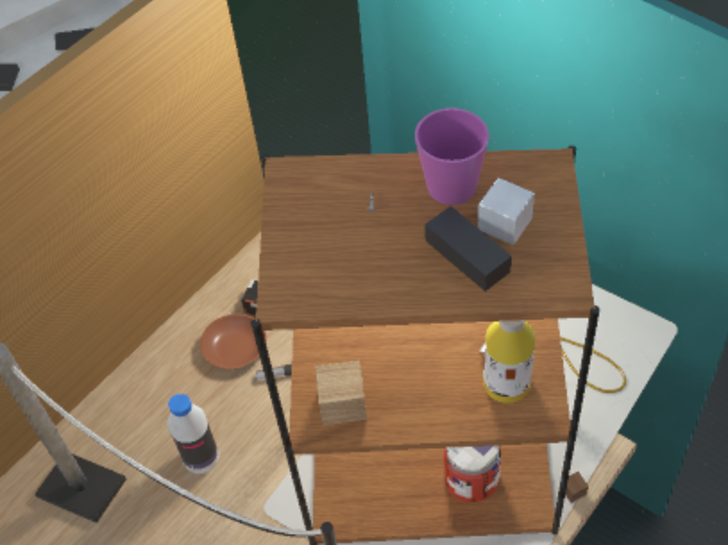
Operator: Compute the depth of the block located at (x=340, y=392) in camera coordinates.
Robot: about 1.38 meters
Operator: Please tell me the depth of the bottle located at (x=192, y=435) as seen from the camera.
Robot: about 1.63 meters
Operator: Tell me the distance from the viewpoint to the cup located at (x=451, y=143).
Robot: about 1.26 meters
Operator: For this photo, is the spot at (x=169, y=436) or the cube located at (x=505, y=211) closer to the camera?
Robot: the cube located at (x=505, y=211)
